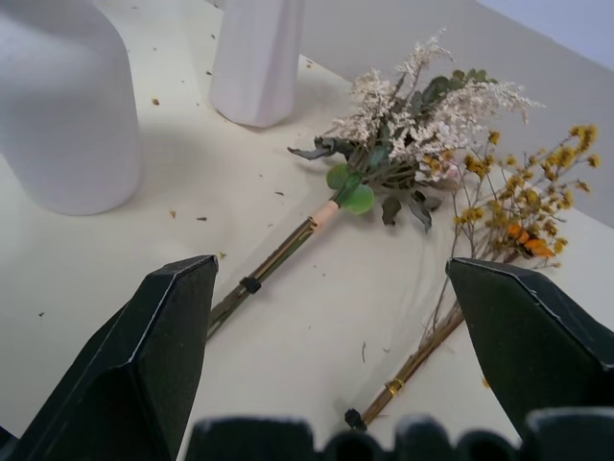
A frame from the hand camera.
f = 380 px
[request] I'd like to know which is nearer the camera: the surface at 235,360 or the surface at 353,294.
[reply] The surface at 235,360.
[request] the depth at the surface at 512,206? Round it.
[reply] Roughly 35 centimetres.
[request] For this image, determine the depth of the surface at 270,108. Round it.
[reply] Roughly 35 centimetres.
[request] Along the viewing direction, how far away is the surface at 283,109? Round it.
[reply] Roughly 36 centimetres.
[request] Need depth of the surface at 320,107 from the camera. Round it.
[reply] Roughly 40 centimetres.
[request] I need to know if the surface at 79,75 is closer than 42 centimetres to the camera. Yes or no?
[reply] Yes.
